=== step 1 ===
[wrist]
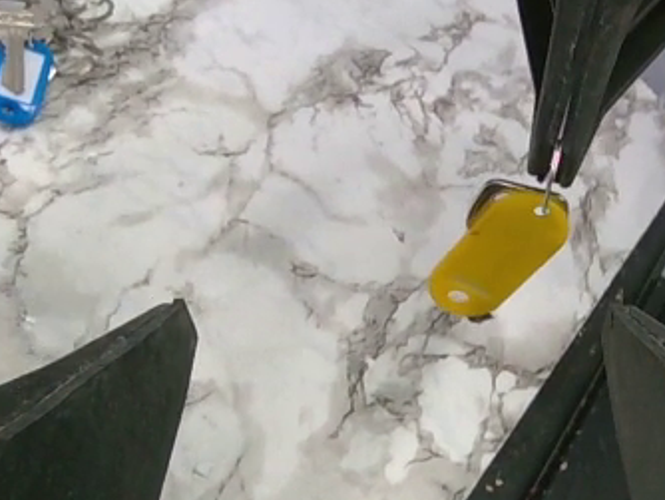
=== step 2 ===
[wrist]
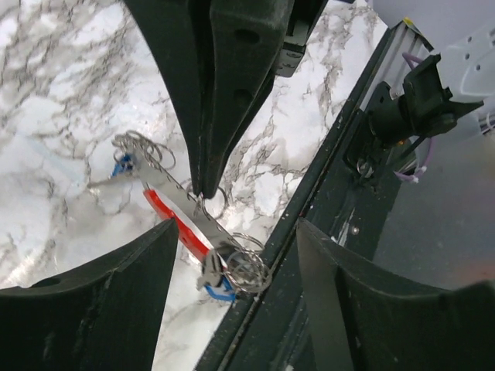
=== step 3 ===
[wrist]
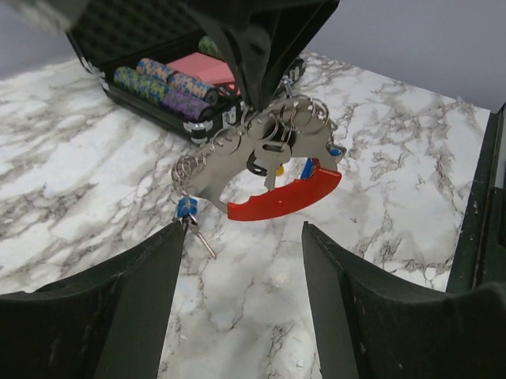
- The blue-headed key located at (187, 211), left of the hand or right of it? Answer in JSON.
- {"result": "left"}
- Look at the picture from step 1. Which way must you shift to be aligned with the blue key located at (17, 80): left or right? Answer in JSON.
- {"result": "left"}
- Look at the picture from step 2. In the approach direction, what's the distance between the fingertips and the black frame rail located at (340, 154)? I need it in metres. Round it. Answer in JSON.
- {"result_m": 0.24}
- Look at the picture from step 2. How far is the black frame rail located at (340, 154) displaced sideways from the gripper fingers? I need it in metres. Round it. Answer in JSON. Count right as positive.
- {"right_m": 0.14}
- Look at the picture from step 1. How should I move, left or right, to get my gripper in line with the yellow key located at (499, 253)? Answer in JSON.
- {"result": "right"}
